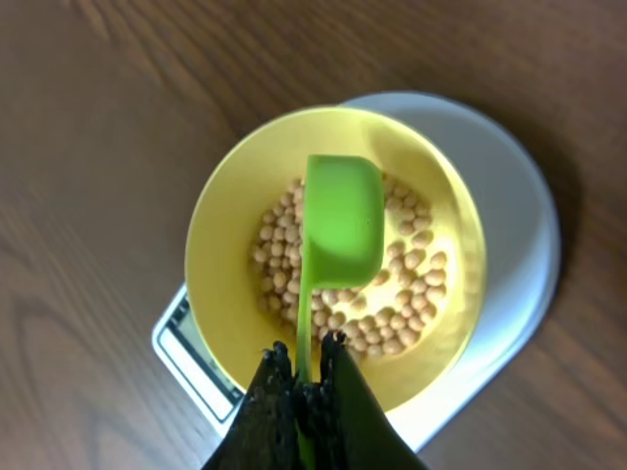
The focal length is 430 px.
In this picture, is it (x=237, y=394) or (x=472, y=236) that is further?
(x=237, y=394)

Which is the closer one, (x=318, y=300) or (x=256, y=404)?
(x=256, y=404)

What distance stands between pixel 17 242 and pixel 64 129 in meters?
0.102

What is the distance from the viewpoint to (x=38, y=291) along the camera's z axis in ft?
1.064

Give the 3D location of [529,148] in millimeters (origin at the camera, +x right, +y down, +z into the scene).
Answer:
(108, -43, 216)

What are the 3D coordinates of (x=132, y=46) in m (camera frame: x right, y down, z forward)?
(-0.138, -0.143, 0.313)

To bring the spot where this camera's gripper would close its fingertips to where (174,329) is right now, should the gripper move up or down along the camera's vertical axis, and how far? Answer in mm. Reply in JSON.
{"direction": "down", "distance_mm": 24}

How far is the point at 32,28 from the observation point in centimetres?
35.6

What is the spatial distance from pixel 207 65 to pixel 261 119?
62mm

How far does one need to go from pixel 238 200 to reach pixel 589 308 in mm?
170

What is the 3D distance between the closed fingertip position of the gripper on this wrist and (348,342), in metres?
0.101

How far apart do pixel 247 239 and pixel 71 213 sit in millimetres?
194

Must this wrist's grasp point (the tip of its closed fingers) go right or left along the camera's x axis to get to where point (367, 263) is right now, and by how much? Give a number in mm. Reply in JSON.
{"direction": "right", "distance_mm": 20}

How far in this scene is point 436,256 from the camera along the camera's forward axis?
0.182m

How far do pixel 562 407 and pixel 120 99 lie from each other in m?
0.338

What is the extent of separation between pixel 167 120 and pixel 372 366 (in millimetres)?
218

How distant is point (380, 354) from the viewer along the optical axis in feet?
0.614

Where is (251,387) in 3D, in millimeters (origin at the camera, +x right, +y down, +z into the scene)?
(-11, 27, 76)

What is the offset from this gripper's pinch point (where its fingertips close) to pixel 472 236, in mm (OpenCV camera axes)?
(58, -34, 52)

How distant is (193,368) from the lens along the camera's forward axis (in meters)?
0.251

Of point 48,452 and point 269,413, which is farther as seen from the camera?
point 48,452

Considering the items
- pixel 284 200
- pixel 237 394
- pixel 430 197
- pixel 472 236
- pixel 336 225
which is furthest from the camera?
pixel 237 394

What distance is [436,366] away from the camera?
5.84 inches

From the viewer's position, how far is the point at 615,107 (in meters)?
0.205

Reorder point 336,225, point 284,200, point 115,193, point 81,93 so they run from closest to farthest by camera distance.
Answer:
1. point 336,225
2. point 284,200
3. point 115,193
4. point 81,93

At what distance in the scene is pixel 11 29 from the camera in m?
0.366

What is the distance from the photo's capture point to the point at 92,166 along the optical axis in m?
0.316
